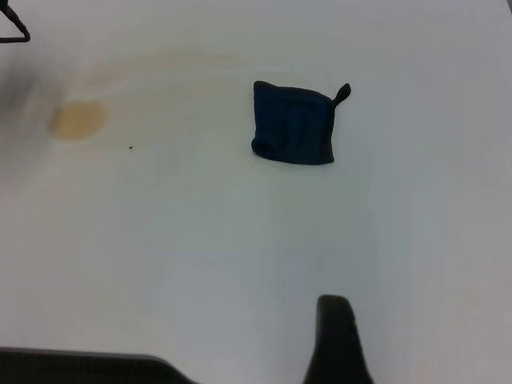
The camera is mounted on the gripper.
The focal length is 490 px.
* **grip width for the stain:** 7cm
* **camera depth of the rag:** 60cm
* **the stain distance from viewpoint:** 62cm
